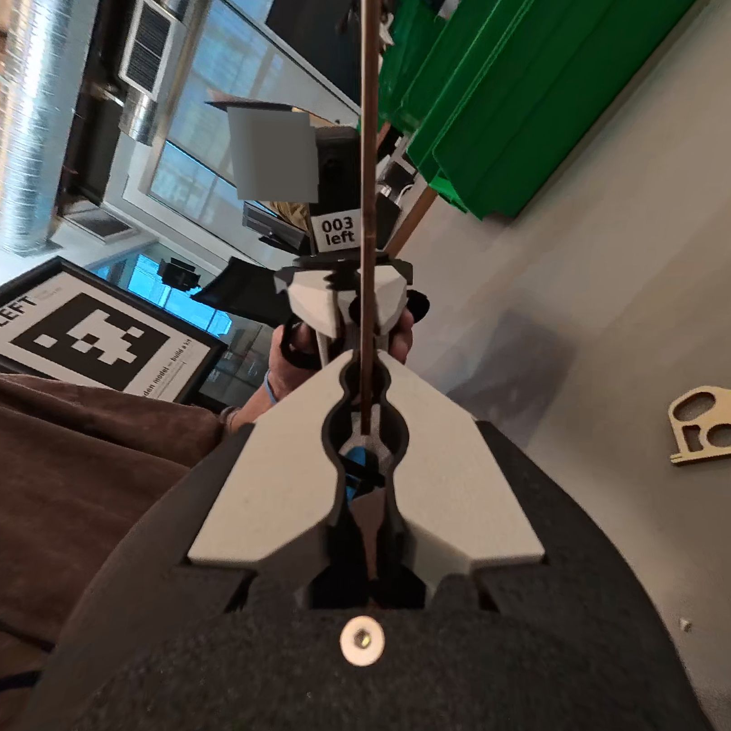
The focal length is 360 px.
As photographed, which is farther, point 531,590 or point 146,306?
point 146,306

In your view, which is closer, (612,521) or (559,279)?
(612,521)

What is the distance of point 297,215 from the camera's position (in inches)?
72.04

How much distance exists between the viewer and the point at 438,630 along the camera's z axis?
0.048 meters

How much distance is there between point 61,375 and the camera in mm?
525

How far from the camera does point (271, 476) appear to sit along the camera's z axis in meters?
0.078

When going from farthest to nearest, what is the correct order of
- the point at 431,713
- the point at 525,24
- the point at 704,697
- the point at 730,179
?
the point at 525,24 > the point at 730,179 > the point at 704,697 > the point at 431,713

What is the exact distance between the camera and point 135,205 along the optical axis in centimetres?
448.7

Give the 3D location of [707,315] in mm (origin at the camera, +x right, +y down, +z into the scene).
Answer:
(146, -20, 155)

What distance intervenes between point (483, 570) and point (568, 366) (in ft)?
0.582

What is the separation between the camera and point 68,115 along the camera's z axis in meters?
2.934

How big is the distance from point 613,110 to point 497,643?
15.72 inches

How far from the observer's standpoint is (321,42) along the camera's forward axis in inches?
122.01

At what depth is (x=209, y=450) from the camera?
0.394 m

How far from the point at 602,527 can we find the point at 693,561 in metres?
0.031

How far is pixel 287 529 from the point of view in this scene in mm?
66

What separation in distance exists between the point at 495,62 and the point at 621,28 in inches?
3.80

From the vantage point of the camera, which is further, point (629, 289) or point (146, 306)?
point (146, 306)

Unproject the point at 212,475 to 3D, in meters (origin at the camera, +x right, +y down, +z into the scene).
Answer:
(-0.034, 0.025, 0.079)

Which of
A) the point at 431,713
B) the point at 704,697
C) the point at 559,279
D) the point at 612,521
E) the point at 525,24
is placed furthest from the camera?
the point at 525,24

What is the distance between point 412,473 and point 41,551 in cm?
27.8

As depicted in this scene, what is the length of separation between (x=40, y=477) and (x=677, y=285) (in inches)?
16.52

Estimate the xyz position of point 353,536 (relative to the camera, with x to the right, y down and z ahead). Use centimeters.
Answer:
(-1.0, 14.5, 29.6)
